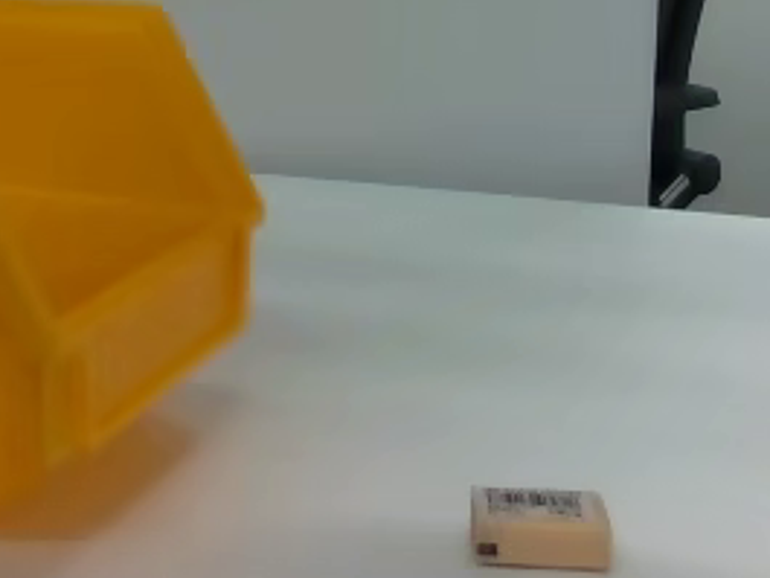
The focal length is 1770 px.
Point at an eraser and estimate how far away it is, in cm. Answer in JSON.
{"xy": [556, 530], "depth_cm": 43.0}
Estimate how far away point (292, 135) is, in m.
0.866
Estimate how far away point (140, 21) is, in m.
0.528
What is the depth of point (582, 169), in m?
0.832
